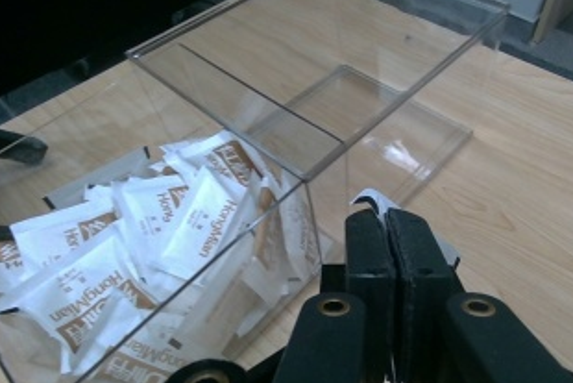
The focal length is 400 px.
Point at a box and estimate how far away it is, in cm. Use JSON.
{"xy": [333, 82], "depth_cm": 38.8}
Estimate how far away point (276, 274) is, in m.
0.228
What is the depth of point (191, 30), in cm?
25.7
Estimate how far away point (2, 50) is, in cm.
103.5
